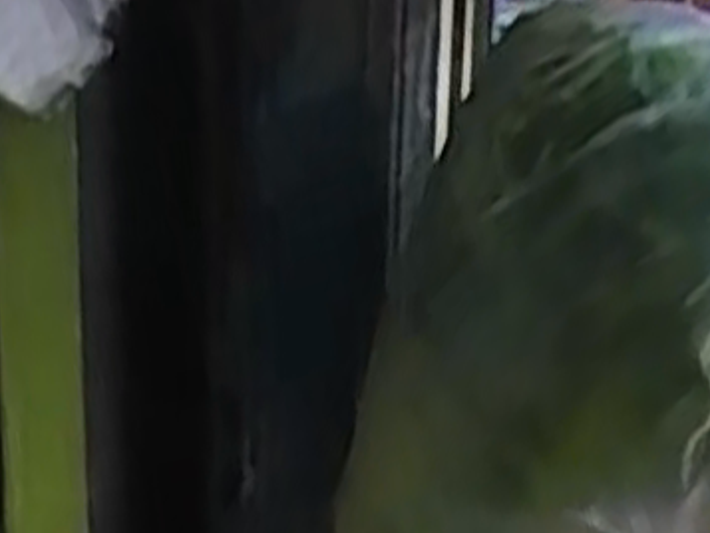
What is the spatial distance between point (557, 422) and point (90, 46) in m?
0.456

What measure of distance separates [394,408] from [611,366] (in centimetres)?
18.6

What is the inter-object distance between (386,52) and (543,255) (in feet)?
1.178

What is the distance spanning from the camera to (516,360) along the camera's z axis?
805 millimetres

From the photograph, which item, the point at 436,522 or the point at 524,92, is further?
the point at 436,522

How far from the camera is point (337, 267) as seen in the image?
1.123 m

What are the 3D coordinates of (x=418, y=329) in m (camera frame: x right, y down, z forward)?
(0.034, 0.034, 0.820)

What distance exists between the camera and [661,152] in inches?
28.62

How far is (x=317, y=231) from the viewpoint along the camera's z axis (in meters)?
1.114

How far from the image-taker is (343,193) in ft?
3.581

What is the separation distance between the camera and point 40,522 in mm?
1174

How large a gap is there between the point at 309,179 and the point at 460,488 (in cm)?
32.1

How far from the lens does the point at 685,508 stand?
66.7 centimetres

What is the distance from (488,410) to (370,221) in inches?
11.56

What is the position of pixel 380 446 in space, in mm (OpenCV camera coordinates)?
(15, 107, 898)

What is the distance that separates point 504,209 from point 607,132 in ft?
0.217

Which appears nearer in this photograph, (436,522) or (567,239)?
(567,239)

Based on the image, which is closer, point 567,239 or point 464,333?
point 567,239

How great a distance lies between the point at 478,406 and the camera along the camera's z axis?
0.831 metres

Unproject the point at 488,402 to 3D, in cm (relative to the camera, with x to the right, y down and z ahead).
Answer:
(7.3, 7.4, 82.4)

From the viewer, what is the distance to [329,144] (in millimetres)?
1077
